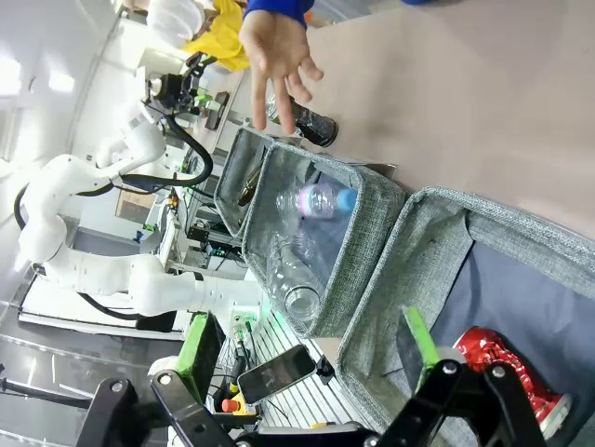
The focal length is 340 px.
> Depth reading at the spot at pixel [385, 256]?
Approx. 32.3 cm.
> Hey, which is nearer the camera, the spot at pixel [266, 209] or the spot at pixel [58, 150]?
The spot at pixel [266, 209].
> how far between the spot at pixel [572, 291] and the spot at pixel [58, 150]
Approx. 522.0 cm.
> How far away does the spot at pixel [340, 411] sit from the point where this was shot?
Approx. 61.4 cm.
